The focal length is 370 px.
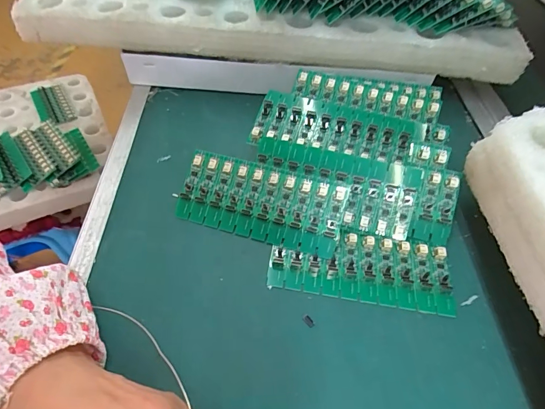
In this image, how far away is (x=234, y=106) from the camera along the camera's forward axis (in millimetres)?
424

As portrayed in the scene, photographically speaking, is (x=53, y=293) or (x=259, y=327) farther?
(x=259, y=327)

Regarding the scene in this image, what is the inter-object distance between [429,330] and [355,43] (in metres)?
0.285

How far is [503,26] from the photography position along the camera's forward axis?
0.412 meters

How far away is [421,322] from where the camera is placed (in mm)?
268

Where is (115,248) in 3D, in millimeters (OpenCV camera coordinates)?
(-127, 35, 296)

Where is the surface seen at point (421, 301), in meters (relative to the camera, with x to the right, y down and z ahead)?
(0.110, 0.072, 0.277)

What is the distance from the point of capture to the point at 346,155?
0.319m

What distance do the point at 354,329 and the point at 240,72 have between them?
0.289 metres

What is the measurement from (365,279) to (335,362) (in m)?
0.069

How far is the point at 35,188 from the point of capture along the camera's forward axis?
0.591 metres

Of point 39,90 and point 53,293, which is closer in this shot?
point 53,293

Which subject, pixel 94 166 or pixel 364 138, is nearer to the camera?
pixel 364 138

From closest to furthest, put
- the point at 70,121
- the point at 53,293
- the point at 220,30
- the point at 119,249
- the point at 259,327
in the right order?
the point at 53,293
the point at 259,327
the point at 119,249
the point at 220,30
the point at 70,121

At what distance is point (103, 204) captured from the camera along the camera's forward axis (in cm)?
31.9

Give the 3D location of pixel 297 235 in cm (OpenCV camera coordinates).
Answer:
(2.0, 2.6, 30.2)

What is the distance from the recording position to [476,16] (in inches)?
15.34

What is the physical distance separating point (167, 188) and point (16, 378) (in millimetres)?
191

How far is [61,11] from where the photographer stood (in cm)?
38.6

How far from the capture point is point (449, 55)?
1.269 ft

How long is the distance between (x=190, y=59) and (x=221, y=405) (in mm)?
334

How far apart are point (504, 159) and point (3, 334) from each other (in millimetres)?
316

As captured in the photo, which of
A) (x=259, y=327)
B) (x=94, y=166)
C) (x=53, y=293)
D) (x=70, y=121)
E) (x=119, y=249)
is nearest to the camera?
(x=53, y=293)
